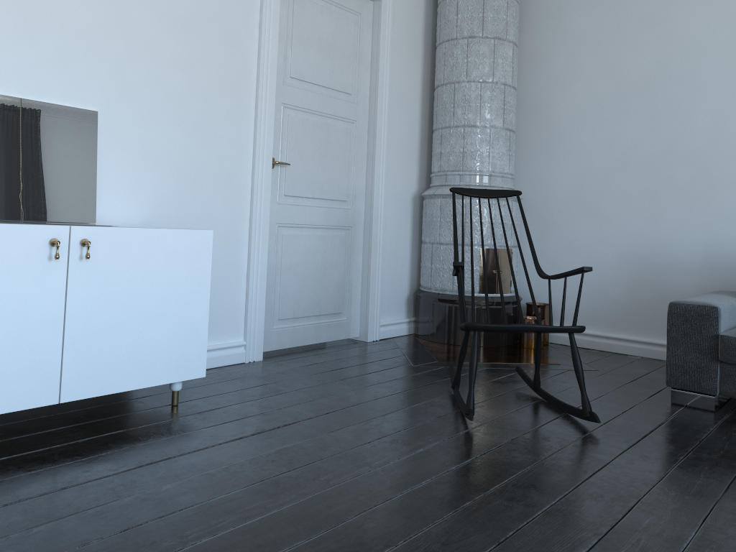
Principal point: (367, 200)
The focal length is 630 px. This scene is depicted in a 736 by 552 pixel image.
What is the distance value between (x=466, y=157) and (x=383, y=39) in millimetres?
993

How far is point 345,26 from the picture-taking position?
4.20m

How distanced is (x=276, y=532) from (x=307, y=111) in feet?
9.01

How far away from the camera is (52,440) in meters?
2.15

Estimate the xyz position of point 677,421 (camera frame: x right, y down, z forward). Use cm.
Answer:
(132, 94, 269)

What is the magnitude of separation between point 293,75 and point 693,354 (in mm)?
2614

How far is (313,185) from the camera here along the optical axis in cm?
398

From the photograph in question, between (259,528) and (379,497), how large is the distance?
1.24 ft

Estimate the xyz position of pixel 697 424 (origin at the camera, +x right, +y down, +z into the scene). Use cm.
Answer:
(138, 94, 266)

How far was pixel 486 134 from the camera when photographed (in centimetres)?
440

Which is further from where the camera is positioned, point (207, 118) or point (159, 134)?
point (207, 118)

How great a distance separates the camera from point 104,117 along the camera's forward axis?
288 centimetres

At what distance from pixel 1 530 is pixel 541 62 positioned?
429 centimetres

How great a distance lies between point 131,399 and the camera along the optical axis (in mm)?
2672

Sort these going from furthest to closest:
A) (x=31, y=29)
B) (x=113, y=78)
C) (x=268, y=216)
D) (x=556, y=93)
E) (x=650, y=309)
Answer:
(x=556, y=93) > (x=650, y=309) > (x=268, y=216) > (x=113, y=78) > (x=31, y=29)

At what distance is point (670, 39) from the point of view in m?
4.16

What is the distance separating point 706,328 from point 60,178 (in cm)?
294

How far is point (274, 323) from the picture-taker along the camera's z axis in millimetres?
3744

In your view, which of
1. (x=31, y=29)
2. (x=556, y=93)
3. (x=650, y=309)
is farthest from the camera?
(x=556, y=93)

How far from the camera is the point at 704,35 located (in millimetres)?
4030

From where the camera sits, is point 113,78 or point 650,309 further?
point 650,309

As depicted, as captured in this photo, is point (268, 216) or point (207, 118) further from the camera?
point (268, 216)

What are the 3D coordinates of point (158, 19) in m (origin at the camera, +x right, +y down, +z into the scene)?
(-1.02, -0.88, 3.08)
